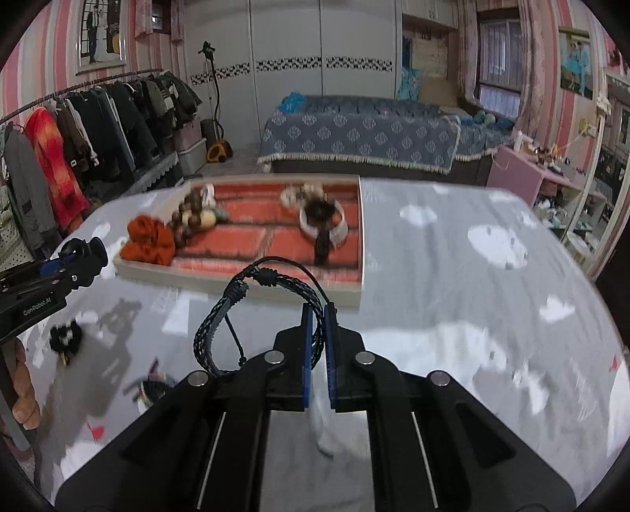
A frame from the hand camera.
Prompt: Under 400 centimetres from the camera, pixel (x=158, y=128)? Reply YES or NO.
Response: YES

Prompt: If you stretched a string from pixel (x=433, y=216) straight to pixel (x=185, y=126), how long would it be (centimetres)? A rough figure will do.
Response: Just about 284 centimetres.

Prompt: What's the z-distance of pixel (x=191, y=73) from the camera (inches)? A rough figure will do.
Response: It's roughly 97 inches from the lens.

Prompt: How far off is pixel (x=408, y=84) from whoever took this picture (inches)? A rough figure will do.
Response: Roughly 104 inches.

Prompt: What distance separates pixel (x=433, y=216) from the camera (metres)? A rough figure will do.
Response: It's 0.34 metres away.

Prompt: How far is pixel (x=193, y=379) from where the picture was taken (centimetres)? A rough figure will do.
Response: 6 centimetres or so.

